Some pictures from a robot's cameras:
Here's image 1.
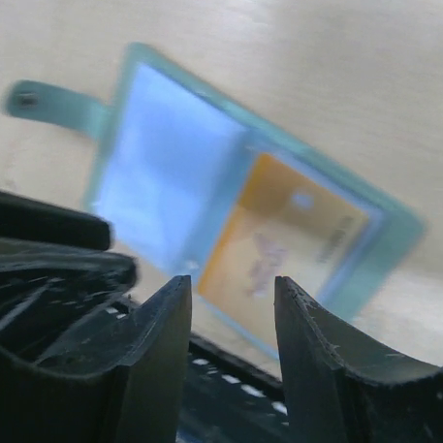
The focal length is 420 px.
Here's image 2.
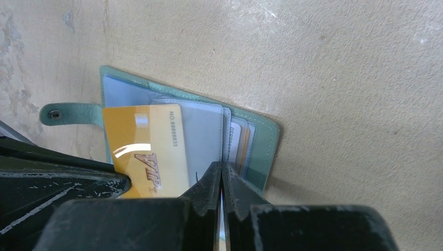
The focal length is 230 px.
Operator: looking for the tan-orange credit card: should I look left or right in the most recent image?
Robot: left
